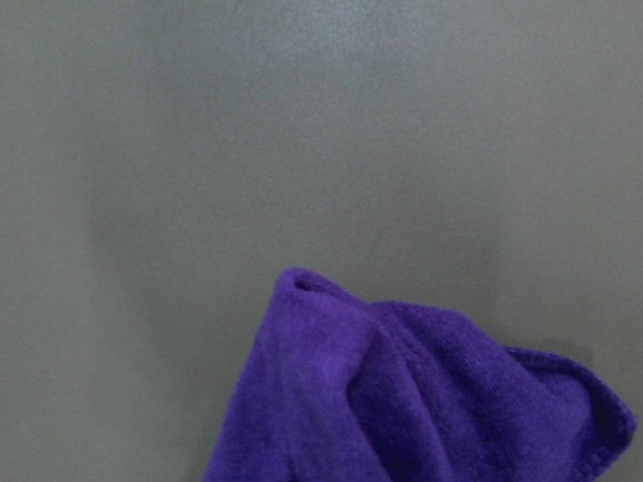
Q: How much distance separates the camera from pixel (x=144, y=236) in centimeters?
A: Depth: 18.3 centimetres.
Q: How much distance separates the camera from pixel (x=123, y=79) in centimeters?
A: Depth: 18.5 centimetres.
Q: How much distance separates the camera from pixel (x=387, y=424) in centimeters?
A: Depth: 16.1 centimetres.
Q: How much distance separates the camera from pixel (x=224, y=186) in centimeters?
A: Depth: 18.4 centimetres.
Q: How much distance separates the camera from pixel (x=247, y=59) in centimeters?
A: Depth: 18.6 centimetres.
Q: How much distance separates the camera from pixel (x=377, y=177) in centimeters?
A: Depth: 18.5 centimetres.
Q: From the camera, how far is pixel (x=466, y=263) in centimeters?
A: Depth: 18.4 centimetres.
Q: Distance, pixel (x=466, y=263) to pixel (x=123, y=79) in centimeters?
A: Looks like 14.0 centimetres.
